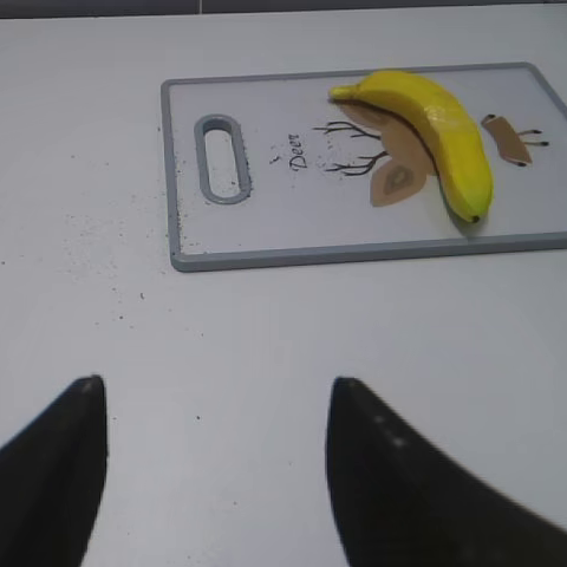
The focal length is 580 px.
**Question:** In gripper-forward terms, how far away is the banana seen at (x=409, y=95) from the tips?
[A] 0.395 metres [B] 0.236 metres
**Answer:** A

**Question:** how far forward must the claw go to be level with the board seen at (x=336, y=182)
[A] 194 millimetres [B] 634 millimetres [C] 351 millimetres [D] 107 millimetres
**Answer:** C

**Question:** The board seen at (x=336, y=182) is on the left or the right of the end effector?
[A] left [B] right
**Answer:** B

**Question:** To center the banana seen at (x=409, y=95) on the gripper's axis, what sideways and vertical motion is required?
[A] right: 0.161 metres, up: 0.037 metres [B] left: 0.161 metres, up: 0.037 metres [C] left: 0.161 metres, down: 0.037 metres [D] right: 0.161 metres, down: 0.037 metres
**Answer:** A

